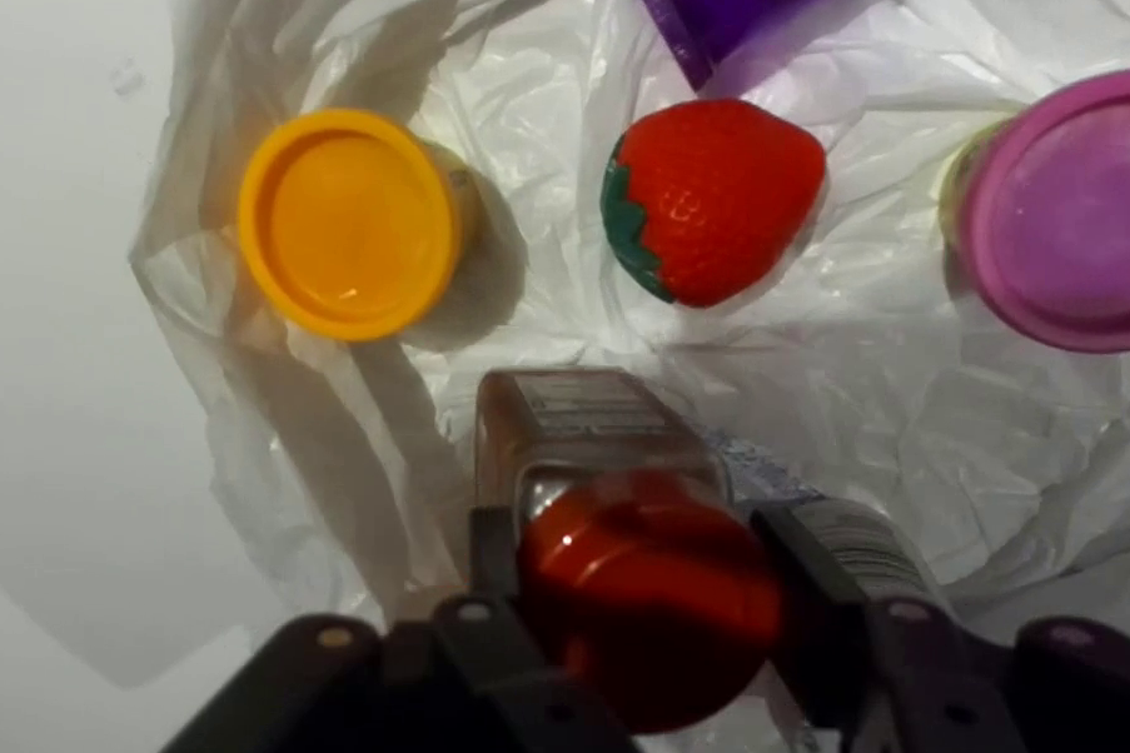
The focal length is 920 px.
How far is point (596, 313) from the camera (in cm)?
24.5
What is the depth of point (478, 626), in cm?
12.2
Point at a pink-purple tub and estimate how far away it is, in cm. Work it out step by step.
Pixel: (1110, 212)
Opposite edges: (1108, 74), (1108, 353)
Size in pixels = 353 - 74 = 279 px
True size: about 5.1 cm
Depth = focal length * true size / size in pixels = 920 * 5.1 / 279 = 16.8 cm
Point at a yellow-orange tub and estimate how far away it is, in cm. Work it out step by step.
Pixel: (348, 225)
Opposite edges: (243, 176), (453, 274)
Size in pixels = sqrt((453 - 243)^2 + (274 - 176)^2) = 232 px
True size: about 5.2 cm
Depth = focal length * true size / size in pixels = 920 * 5.2 / 232 = 20.6 cm
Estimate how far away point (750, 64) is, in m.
0.219
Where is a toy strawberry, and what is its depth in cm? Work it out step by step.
Pixel: (715, 202)
Opposite edges: (637, 281), (765, 112)
Size in pixels = sqrt((765 - 637)^2 + (281 - 112)^2) = 212 px
True size: about 4.6 cm
Depth = focal length * true size / size in pixels = 920 * 4.6 / 212 = 20.0 cm
